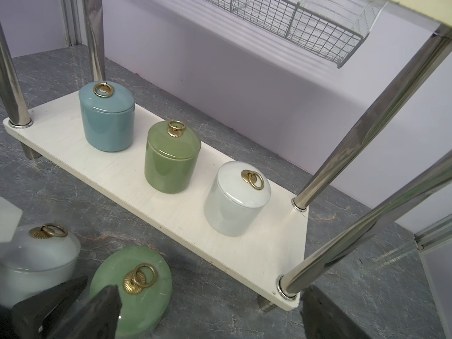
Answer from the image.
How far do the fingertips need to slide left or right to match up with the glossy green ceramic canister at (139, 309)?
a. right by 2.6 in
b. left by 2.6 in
b
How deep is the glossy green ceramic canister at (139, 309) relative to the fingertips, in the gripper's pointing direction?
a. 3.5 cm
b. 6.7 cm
b
